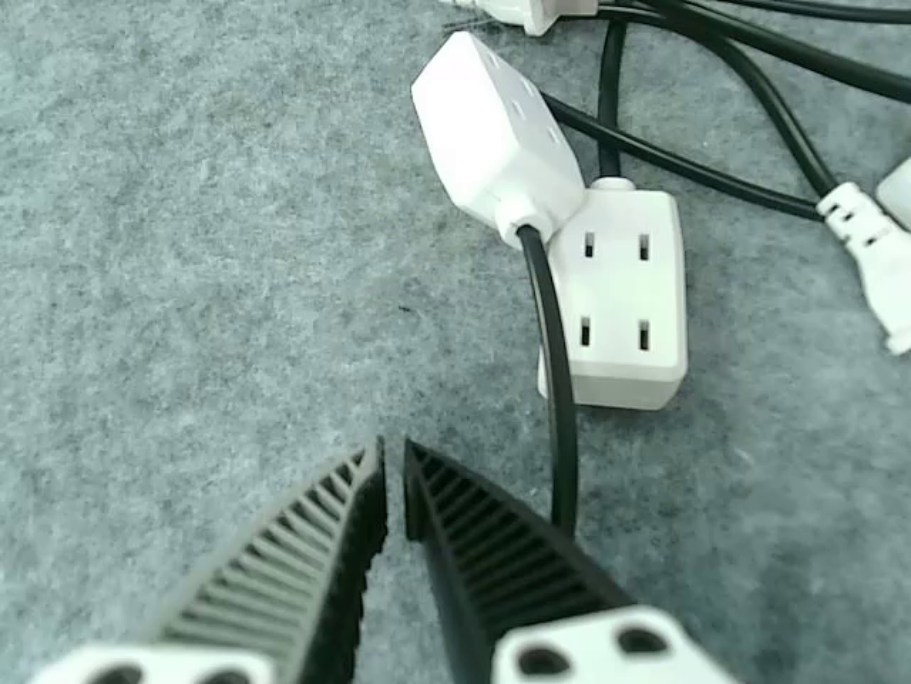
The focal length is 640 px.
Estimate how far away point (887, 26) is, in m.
0.174
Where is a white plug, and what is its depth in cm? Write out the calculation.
Location: (615, 257)
Edges: (613, 178), (621, 406)
Apparent size = sqrt((621 - 613)^2 + (406 - 178)^2) = 228 px
Physical size ≈ 5.4 cm
Depth = focal length * physical size / apparent size = 640 * 5.4 / 228 = 15.2 cm
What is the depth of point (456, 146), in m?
0.144
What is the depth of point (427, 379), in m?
0.159
